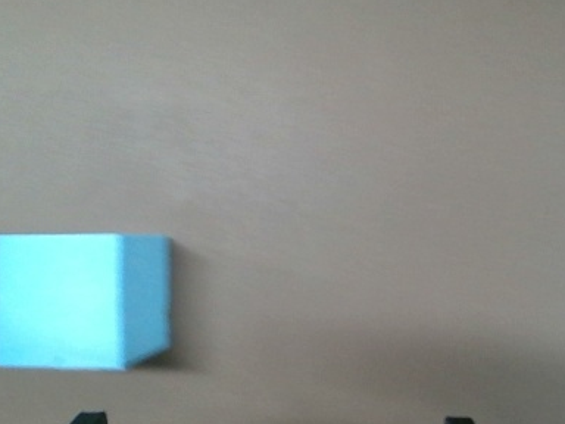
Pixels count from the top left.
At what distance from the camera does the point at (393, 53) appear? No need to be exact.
Estimated at 31 centimeters.
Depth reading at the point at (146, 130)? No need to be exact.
Close to 32 centimeters.
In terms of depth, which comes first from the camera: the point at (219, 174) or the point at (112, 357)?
the point at (112, 357)
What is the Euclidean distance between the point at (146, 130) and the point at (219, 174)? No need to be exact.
Just about 5 centimeters.
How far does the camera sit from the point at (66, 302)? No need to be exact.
Roughly 26 centimeters.
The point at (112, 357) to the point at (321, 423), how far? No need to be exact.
12 centimeters
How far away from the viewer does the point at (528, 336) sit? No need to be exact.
Depth: 29 centimeters.
